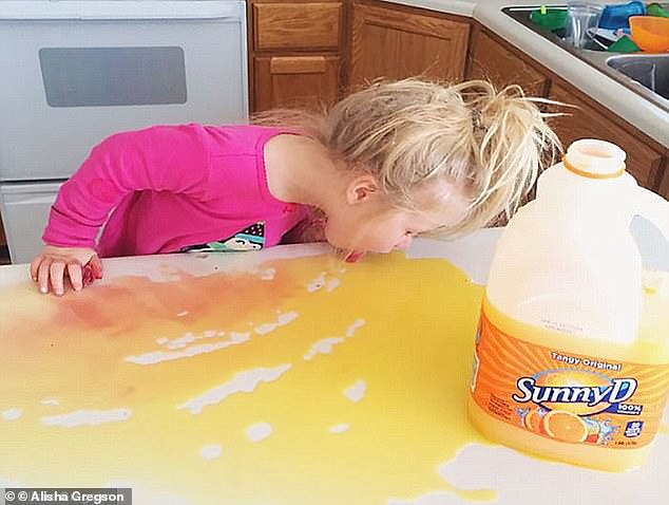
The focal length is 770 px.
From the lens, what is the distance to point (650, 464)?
0.63 metres

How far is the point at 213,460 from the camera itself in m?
0.61

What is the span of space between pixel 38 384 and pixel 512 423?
41cm

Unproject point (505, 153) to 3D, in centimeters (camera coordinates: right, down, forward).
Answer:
(16, -9, 73)

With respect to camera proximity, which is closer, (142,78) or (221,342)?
(221,342)

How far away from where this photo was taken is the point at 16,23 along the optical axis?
1.91 meters

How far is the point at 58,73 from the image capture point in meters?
1.99

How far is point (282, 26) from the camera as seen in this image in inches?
81.8

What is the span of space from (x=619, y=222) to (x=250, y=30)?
1.67 metres

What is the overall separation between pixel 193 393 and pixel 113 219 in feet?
1.64

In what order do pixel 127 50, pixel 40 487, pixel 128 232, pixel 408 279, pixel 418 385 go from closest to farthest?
pixel 40 487 < pixel 418 385 < pixel 408 279 < pixel 128 232 < pixel 127 50

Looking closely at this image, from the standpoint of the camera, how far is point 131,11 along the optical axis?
1935 millimetres

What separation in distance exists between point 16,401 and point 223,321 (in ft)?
0.67

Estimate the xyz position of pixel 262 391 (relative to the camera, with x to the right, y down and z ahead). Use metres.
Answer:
(-0.06, 0.12, 0.68)

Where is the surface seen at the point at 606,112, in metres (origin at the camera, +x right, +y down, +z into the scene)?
(0.46, -0.24, 1.31)

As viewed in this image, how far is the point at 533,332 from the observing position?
0.58m

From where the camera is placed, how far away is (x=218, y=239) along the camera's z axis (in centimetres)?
99

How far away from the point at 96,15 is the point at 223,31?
12.6 inches

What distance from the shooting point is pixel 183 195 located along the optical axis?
979 millimetres

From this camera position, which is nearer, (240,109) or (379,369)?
(379,369)

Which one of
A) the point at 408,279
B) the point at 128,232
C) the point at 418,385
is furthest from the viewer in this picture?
the point at 128,232

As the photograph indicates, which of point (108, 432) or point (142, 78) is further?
point (142, 78)

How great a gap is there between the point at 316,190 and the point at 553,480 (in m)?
0.43
